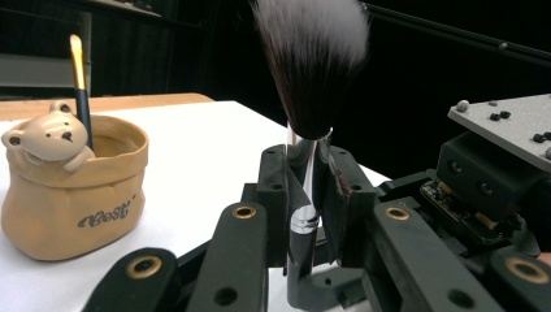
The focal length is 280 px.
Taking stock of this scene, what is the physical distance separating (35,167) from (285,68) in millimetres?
162

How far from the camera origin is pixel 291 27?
2.60 inches

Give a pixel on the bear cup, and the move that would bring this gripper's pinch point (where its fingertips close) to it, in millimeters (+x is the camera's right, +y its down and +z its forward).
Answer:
(64, 195), offset (-135, 16, 53)

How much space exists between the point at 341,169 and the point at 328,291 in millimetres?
69

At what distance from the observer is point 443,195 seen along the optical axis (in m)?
0.17

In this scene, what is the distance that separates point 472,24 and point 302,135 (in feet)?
3.75

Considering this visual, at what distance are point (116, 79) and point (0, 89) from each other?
0.70 m

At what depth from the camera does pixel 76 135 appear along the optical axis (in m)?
0.15

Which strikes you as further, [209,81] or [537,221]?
[209,81]

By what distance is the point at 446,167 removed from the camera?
0.533ft

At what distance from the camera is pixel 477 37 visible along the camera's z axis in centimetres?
90.7

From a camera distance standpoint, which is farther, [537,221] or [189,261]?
[537,221]

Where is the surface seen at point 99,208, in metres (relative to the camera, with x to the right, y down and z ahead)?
(-0.115, 0.034, 0.183)

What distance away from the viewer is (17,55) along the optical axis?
1279mm

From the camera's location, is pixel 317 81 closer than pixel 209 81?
Yes

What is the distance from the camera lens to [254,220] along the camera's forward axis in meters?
0.07

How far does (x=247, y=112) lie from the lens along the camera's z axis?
598 millimetres

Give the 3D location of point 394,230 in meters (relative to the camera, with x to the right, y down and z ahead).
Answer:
(0.026, 0.016, 0.062)
